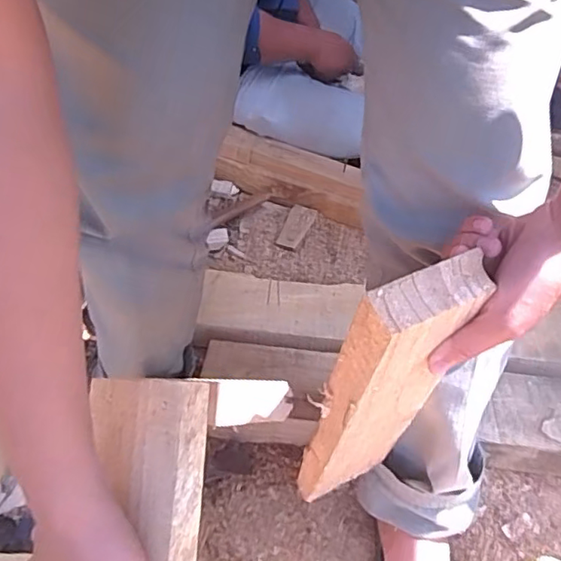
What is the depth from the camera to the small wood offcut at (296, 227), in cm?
112.3
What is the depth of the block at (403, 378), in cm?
45.4
